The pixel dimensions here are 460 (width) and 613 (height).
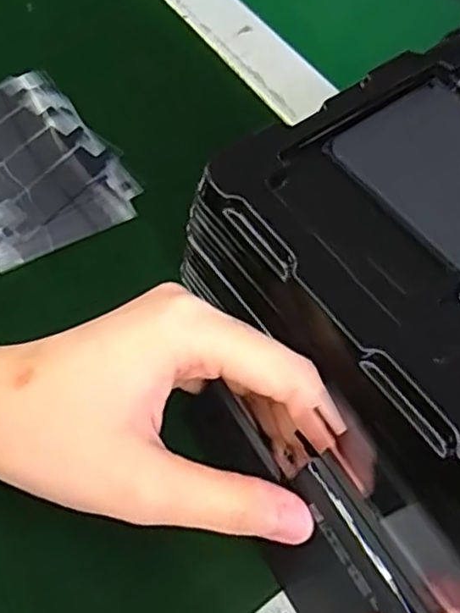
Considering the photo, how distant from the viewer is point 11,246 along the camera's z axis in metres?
0.297

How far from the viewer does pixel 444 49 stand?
0.935 feet

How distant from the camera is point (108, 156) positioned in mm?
327

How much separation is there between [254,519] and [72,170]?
199mm

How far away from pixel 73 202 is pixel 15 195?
0.098 ft

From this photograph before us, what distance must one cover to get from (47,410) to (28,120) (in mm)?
198

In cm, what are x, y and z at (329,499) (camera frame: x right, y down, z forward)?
(2.9, 5.6, 20.6)

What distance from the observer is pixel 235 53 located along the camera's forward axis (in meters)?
0.373

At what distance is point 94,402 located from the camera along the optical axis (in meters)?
0.196

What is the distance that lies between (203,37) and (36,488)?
287 millimetres

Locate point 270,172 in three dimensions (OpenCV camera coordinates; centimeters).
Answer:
(1.5, -5.2, 23.7)

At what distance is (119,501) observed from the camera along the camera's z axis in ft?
0.653

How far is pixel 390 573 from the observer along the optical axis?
0.651ft

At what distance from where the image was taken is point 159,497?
0.650 ft

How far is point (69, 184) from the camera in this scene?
0.317 m

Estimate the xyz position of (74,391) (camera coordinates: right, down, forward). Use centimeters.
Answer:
(-4.8, 2.5, 19.7)
